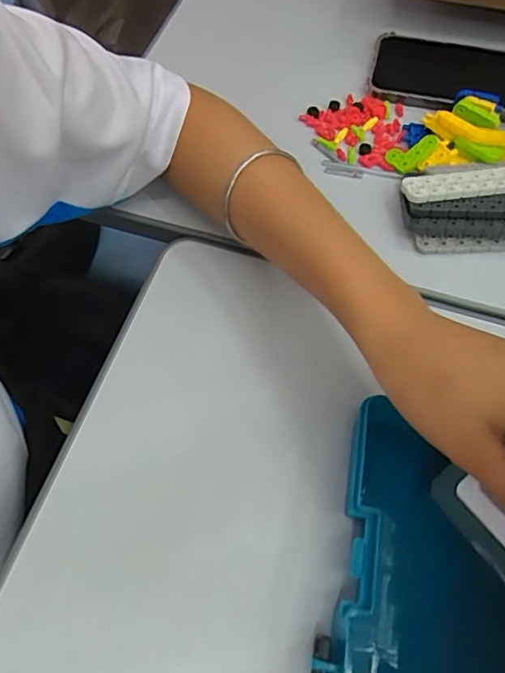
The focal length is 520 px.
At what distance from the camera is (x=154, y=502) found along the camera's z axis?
306 mm

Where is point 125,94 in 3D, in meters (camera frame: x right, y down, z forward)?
(-0.077, -0.147, 0.314)

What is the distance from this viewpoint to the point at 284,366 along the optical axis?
33.6cm

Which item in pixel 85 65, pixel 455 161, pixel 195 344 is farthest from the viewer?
pixel 455 161

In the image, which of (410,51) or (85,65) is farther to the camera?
(410,51)

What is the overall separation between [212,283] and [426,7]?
1.152 ft

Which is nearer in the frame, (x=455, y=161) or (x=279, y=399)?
(x=279, y=399)

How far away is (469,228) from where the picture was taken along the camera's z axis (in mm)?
376

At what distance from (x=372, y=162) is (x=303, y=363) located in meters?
0.191

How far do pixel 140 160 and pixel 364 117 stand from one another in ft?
0.672

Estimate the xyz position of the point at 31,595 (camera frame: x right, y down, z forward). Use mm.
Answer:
(-119, 139, 281)

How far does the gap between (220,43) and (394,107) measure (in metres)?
0.255

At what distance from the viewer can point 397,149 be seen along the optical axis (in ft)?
1.386

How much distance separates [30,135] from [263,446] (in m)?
0.215

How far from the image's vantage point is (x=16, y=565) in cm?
28.8

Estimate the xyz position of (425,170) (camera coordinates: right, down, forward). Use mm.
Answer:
(134, -128, 406)

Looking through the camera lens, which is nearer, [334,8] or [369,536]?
[369,536]

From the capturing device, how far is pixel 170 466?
315mm

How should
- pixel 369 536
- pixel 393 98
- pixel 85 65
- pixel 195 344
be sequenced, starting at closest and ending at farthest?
1. pixel 369 536
2. pixel 85 65
3. pixel 195 344
4. pixel 393 98

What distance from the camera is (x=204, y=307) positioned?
0.361 m

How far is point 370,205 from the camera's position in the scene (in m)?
0.405

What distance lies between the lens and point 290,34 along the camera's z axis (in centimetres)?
56.0
